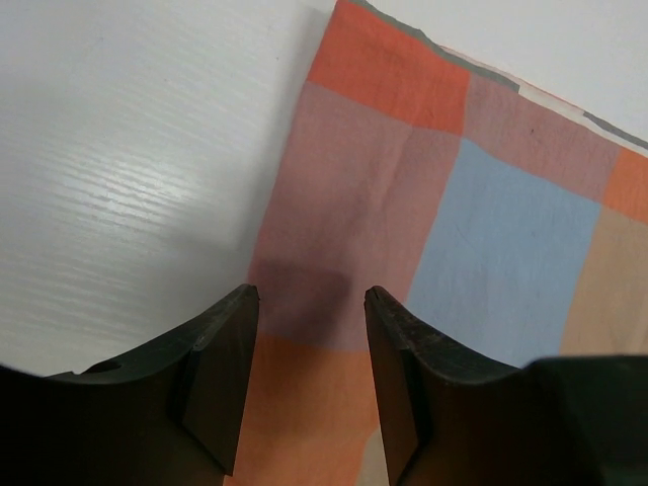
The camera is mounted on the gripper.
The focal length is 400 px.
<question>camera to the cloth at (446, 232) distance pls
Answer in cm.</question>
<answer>19.0</answer>
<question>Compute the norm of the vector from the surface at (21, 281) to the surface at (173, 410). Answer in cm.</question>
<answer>11.4</answer>
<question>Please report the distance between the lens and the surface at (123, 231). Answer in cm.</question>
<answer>15.4</answer>
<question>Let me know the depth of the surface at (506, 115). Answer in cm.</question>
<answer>19.7</answer>
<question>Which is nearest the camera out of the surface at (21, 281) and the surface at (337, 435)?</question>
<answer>surface at (21, 281)</answer>
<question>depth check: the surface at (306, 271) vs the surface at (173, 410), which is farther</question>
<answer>surface at (306, 271)</answer>
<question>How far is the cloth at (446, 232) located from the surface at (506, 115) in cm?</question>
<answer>6.8</answer>
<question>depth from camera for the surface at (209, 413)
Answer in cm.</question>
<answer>9.1</answer>
